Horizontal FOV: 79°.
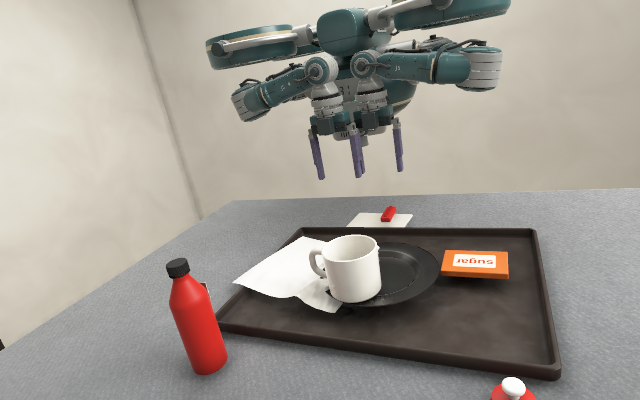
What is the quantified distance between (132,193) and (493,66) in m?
2.65

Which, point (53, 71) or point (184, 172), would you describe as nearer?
point (53, 71)

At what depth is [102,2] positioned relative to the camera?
2.61 metres

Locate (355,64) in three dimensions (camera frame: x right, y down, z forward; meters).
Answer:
(0.074, -0.281, 0.807)

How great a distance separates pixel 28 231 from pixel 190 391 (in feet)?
7.18

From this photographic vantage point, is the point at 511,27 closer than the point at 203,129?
Yes

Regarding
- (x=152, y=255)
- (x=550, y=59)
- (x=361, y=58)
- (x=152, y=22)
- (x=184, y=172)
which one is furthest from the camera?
(x=184, y=172)

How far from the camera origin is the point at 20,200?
2.13m

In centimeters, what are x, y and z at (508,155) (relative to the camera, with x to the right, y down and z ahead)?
(108.0, -25.5, 222.9)

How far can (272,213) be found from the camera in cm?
112.7

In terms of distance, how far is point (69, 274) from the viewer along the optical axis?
2.37 metres

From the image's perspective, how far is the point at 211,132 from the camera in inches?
117.60

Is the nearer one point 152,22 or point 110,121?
point 110,121

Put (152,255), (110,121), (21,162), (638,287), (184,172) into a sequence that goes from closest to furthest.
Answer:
(638,287), (152,255), (21,162), (110,121), (184,172)

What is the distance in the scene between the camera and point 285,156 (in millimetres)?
2811

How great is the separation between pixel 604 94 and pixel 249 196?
2337 mm

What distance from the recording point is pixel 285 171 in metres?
2.86

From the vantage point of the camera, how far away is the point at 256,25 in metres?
2.52

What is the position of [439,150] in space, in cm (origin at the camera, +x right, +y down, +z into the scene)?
(72.8, -30.1, 236.9)

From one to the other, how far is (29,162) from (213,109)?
1.20 metres

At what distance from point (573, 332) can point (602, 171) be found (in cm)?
199.6

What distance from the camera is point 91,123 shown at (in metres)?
2.52

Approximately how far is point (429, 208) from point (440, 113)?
1.50 m
